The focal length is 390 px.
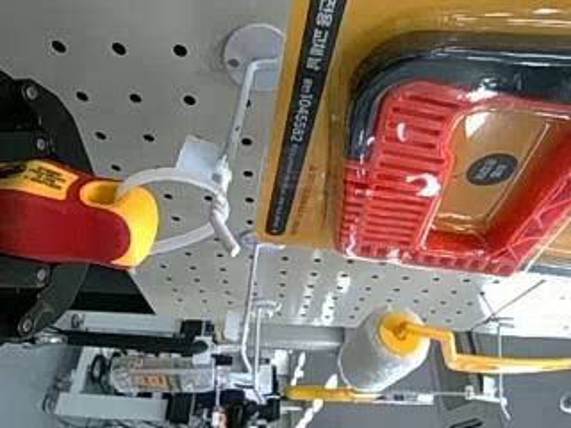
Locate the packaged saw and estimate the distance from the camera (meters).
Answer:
(404, 161), 0.114 meters

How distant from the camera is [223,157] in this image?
139mm

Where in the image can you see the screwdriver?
[54, 214]

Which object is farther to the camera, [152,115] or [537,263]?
[152,115]

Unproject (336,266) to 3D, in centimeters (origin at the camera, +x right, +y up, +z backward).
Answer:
(4.6, -4.8, -35.6)

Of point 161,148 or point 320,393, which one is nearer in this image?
point 161,148

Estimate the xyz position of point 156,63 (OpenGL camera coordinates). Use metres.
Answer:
(-0.062, 0.073, -0.181)

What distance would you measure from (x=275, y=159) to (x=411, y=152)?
0.043m

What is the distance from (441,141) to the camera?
10.7cm

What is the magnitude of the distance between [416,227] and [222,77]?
0.117 m

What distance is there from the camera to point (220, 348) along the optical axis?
0.917ft

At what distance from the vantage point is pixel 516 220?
13.6 centimetres

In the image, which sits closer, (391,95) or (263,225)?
(391,95)

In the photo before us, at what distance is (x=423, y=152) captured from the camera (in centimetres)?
11.1

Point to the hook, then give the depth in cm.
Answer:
(239, 107), 16.4 cm

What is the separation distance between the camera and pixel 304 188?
138 millimetres

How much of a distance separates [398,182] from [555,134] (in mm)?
44

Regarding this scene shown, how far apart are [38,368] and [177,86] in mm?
1698

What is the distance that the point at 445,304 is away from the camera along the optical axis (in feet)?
1.383

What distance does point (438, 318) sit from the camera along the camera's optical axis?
1.507 ft
